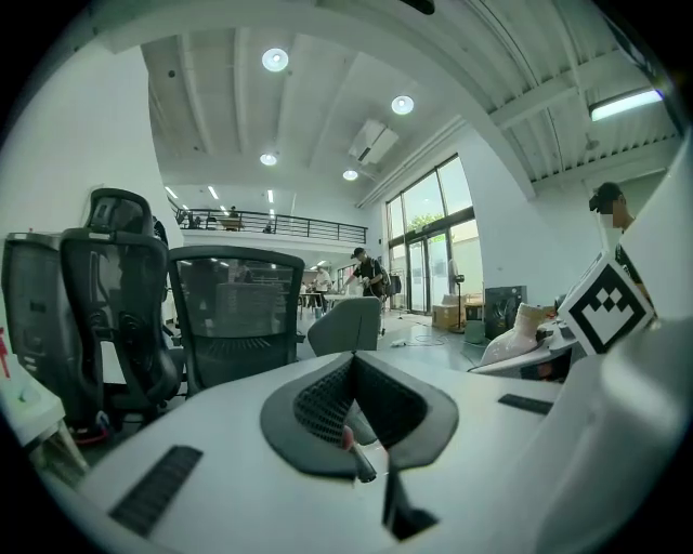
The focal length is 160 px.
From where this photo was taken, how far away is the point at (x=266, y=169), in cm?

about 448.5 cm

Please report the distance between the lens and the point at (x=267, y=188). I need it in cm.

about 470.2 cm

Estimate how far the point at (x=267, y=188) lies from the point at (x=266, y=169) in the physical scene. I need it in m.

about 0.662 m

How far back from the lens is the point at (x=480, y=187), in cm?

about 273.3 cm

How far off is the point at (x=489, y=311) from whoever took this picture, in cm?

about 219.7 cm

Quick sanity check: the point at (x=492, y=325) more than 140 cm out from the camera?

yes

